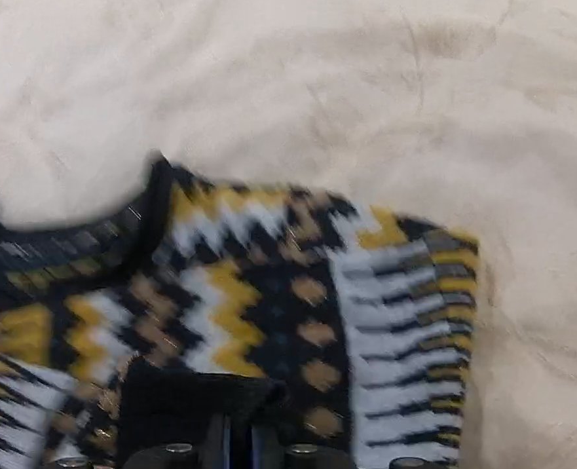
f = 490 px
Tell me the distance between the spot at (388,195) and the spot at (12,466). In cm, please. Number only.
22
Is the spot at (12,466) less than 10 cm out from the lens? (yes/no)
No
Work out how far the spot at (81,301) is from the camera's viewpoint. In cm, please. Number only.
22
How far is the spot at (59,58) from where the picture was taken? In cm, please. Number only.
44
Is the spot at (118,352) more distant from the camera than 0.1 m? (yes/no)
Yes
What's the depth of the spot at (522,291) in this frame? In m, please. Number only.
0.18
